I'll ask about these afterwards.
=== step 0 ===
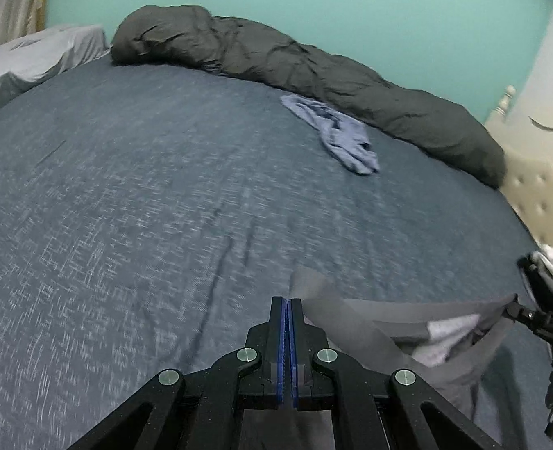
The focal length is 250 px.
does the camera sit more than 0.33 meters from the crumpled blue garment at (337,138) Yep
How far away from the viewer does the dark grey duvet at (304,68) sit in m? 0.742 meters
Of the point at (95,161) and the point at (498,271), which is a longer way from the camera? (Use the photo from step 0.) The point at (498,271)
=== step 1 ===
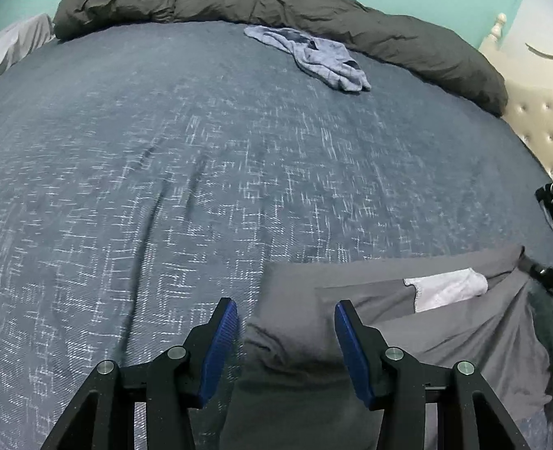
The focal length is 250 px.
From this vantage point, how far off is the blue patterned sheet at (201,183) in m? 0.189 meters
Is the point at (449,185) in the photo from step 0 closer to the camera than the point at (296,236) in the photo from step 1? Nope
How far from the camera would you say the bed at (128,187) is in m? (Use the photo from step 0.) 0.282 meters
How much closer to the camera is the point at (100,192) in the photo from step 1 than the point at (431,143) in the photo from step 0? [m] 0.657 meters
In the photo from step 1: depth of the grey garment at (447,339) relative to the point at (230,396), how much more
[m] 0.040 meters
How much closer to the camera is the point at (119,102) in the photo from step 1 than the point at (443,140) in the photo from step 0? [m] 0.566 meters
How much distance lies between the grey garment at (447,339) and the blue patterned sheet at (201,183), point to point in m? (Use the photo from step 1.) 0.232 meters
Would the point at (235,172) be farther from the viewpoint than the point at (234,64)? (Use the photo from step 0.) Nope
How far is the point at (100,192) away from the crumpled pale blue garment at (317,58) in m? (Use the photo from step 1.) 0.428 meters
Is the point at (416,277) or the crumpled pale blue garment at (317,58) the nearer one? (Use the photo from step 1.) The point at (416,277)
